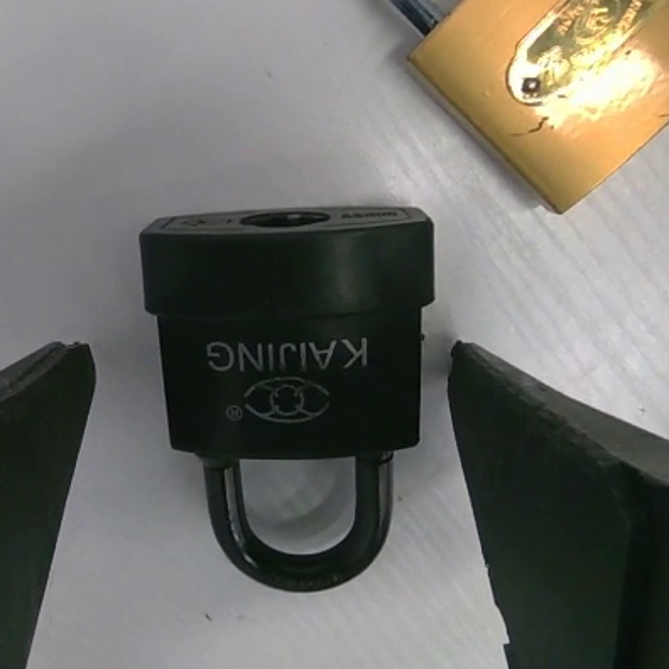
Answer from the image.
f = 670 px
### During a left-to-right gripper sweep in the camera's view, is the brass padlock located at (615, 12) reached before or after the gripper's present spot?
after

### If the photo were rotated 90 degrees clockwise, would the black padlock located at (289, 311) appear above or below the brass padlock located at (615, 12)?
above

